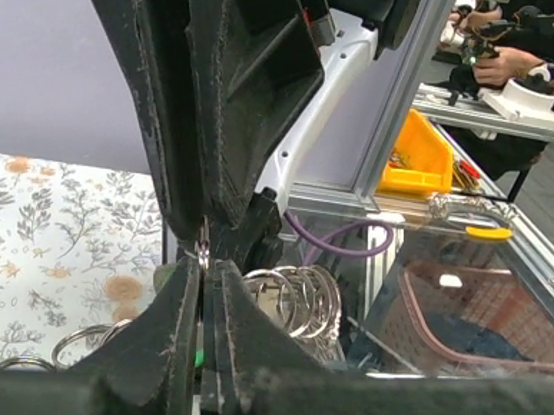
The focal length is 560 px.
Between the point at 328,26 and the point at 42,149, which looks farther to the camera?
the point at 42,149

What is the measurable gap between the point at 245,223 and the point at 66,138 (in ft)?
1.361

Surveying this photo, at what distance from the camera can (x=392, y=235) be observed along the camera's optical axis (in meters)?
0.790

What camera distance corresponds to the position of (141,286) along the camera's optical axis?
562 mm

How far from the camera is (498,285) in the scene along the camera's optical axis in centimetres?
77.3

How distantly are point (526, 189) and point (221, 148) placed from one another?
12.463 ft

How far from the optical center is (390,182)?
2.889 feet

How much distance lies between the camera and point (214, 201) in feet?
0.482

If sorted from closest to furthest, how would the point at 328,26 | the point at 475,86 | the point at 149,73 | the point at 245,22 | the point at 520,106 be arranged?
the point at 149,73 < the point at 245,22 < the point at 328,26 < the point at 520,106 < the point at 475,86

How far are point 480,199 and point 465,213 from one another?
0.082 m

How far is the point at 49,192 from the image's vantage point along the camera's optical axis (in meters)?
0.653

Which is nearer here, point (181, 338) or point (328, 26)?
point (181, 338)

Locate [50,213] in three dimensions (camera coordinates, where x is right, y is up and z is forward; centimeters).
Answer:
(-26.1, -0.7, 61.9)

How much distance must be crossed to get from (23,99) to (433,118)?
90.8cm

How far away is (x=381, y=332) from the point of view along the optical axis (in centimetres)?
61.4

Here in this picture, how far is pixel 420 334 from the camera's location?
0.633 meters

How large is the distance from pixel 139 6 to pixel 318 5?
0.235 feet

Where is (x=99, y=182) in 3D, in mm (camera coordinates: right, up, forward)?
(-230, 33, 702)

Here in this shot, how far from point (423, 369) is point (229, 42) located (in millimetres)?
499

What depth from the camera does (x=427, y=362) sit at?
0.595m

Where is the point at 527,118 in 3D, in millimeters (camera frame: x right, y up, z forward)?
(573, 207, 1345)

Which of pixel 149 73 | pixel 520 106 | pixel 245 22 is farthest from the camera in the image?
pixel 520 106

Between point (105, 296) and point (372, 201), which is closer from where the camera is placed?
point (105, 296)
